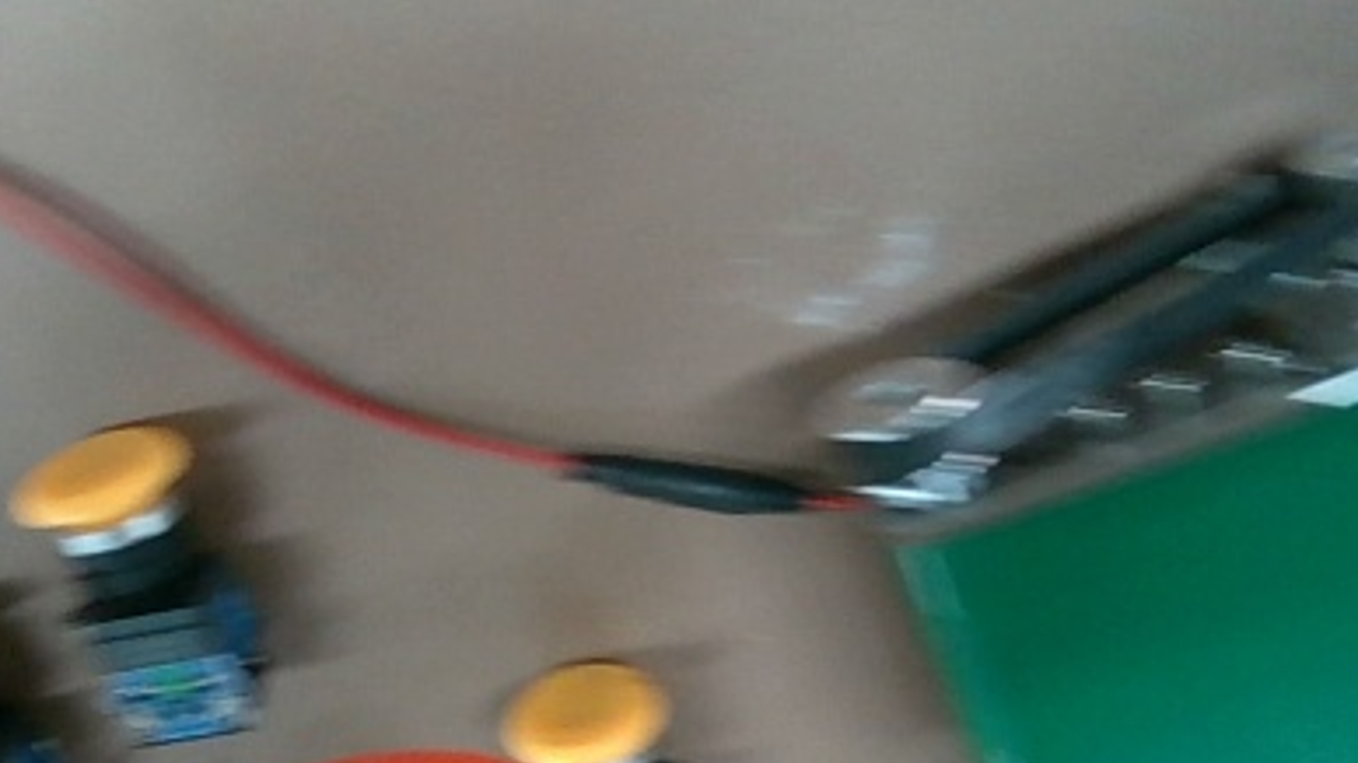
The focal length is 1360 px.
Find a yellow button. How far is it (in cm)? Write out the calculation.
Location: (117, 474)
Edge pixels: (16, 518), (187, 445)
Apparent span = √((187 − 16)² + (518 − 445)²) = 186 px
Real span ≈ 4.4 cm
Distance = focal length × real span ÷ apparent span = 1360 × 4.4 ÷ 186 = 32.2 cm
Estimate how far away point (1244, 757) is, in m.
0.286
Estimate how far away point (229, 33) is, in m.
0.293
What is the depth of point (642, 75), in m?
0.291
